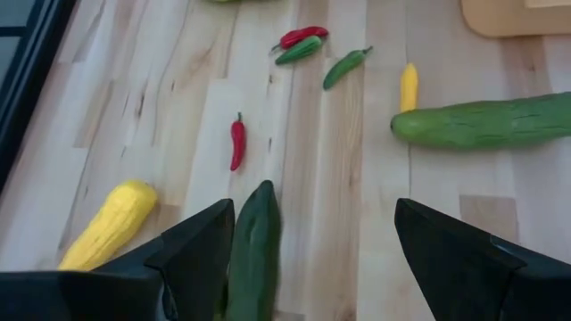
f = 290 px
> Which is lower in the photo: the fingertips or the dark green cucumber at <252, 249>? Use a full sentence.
The dark green cucumber at <252, 249> is lower in the photo.
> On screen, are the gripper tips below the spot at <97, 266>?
No.
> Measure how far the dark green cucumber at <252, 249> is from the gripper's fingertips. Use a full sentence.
The distance separating the dark green cucumber at <252, 249> from the fingertips is 15.1 centimetres.
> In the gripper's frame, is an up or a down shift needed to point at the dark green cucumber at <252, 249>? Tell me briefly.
You'd move down.
